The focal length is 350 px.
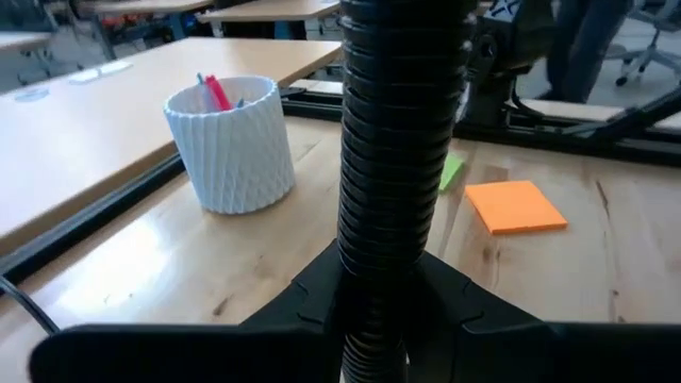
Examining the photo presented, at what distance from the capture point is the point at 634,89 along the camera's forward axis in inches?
97.47

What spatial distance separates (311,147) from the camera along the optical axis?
50.0 centimetres

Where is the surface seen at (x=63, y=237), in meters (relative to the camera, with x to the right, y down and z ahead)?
(-0.292, 0.045, 0.356)

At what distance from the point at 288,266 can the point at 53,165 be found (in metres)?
0.493

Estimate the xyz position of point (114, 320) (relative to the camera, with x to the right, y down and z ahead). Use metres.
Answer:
(-0.190, 0.105, 0.284)

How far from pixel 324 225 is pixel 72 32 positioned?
3.449m

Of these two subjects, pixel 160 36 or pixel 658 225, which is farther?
pixel 160 36

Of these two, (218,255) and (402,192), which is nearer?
(402,192)

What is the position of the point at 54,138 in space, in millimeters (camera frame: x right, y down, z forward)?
(-544, -105, 644)

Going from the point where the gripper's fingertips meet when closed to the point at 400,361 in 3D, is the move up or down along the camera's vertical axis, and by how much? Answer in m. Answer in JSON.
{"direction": "down", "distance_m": 0.025}

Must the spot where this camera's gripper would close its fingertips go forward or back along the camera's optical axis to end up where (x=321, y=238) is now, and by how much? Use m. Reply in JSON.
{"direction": "forward", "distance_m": 0.236}

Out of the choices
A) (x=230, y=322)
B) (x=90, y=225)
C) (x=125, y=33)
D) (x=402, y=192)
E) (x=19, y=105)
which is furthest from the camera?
(x=125, y=33)

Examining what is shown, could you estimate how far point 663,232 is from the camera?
12.49 inches

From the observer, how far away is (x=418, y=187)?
67 millimetres

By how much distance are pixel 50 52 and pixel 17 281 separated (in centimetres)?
369.9

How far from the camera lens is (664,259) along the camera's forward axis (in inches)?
11.56

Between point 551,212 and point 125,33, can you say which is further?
point 125,33

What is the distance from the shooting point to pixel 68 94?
87.2 cm

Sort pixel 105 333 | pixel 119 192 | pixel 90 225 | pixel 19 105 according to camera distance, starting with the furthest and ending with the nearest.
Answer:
pixel 19 105
pixel 119 192
pixel 90 225
pixel 105 333

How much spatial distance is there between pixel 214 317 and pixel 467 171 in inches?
12.65

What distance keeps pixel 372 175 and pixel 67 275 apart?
0.387 metres

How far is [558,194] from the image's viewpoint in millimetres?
374

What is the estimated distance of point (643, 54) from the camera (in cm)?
280.1

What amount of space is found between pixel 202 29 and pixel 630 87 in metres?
3.203

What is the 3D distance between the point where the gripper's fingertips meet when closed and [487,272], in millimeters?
224

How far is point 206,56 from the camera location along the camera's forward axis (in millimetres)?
1076

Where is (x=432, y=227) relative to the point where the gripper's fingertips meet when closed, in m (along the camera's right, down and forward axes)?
(0.080, 0.014, 0.238)
